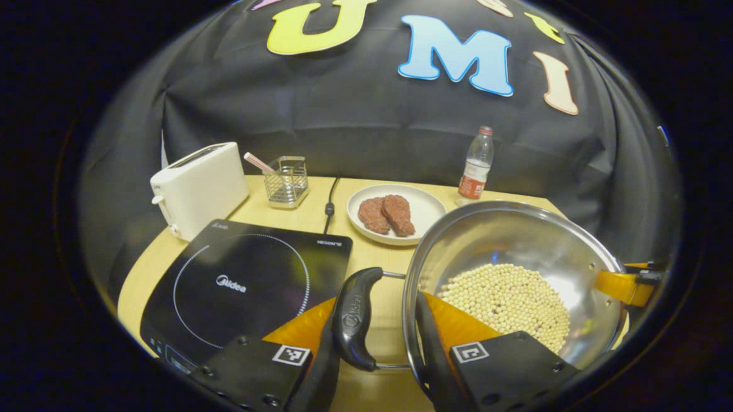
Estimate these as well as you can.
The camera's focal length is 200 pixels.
The camera is separated from the surface at (x=435, y=323) by 9.1 centimetres.
In camera coordinates, the surface at (x=223, y=121) has a depth of 49.9 centimetres.
Looking through the camera, the surface at (x=440, y=283) is about 18.7 centimetres away.
The distance between the lens and the surface at (x=348, y=323) is 9.4 centimetres.
Measured in 3D, the distance from the surface at (x=357, y=113) to the surface at (x=317, y=248) is 44.5 centimetres.
In this photo, of the surface at (x=357, y=113) and the surface at (x=317, y=248), the more distant one is the surface at (x=357, y=113).
